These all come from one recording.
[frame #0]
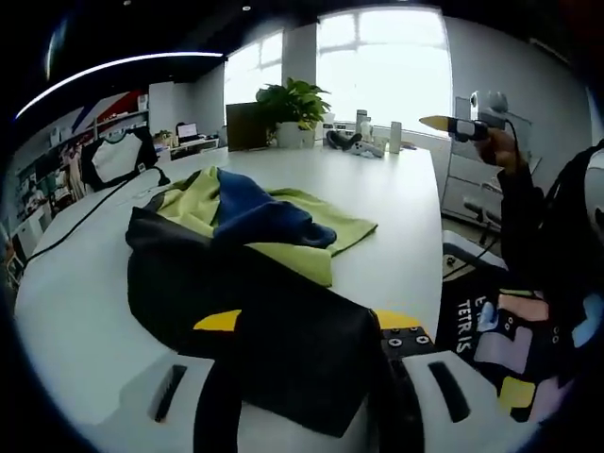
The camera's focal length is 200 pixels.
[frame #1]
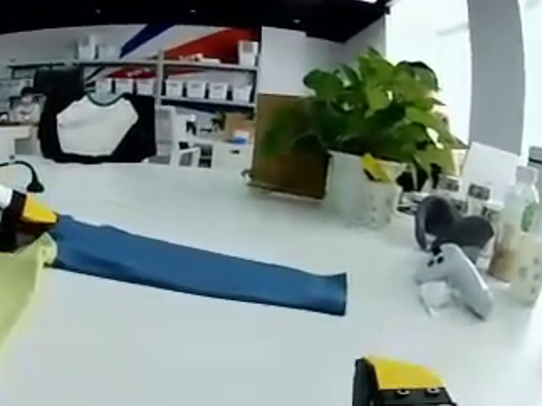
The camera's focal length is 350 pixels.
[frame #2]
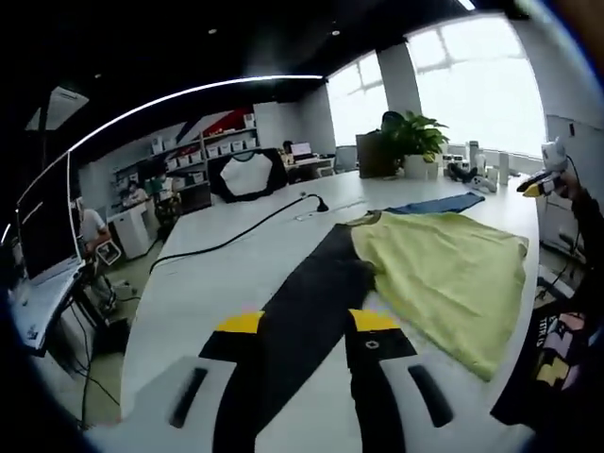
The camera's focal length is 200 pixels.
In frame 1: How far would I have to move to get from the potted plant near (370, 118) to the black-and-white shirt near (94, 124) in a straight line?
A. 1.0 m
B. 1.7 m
A.
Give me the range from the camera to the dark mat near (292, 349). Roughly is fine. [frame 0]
0.1 m
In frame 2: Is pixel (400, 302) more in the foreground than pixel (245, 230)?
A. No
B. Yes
B.
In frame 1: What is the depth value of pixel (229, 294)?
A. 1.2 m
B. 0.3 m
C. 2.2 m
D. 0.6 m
B.
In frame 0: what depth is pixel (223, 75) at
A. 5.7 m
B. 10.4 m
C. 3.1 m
C.
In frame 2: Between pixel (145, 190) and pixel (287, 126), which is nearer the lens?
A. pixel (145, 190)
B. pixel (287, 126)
A.
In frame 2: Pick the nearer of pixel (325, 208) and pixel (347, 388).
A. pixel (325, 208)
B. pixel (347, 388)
B.
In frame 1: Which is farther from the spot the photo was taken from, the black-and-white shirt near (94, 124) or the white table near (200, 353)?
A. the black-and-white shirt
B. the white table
A.
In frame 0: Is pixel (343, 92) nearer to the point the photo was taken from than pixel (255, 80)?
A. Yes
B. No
A.
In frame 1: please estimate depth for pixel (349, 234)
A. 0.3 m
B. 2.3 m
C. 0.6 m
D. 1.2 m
C.
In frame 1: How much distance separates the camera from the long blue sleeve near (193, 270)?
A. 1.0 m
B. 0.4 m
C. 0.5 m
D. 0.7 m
B.
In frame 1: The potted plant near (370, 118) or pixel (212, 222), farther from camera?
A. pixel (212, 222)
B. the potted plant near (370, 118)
B.
